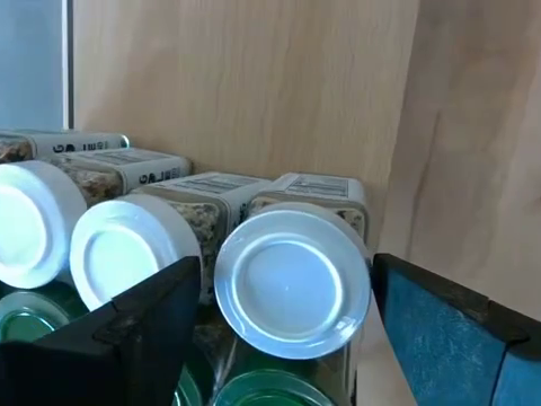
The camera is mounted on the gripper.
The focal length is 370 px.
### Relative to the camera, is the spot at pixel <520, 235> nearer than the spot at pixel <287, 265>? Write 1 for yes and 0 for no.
0

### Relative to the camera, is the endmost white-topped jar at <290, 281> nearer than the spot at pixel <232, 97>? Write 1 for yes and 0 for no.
1

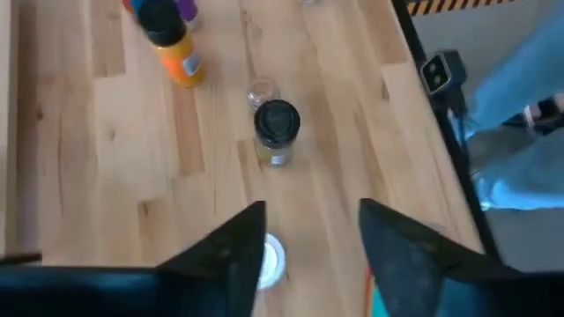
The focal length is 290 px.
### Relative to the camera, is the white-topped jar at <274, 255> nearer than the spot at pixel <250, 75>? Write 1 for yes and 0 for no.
1

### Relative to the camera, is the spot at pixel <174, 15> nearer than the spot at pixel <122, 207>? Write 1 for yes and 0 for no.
1

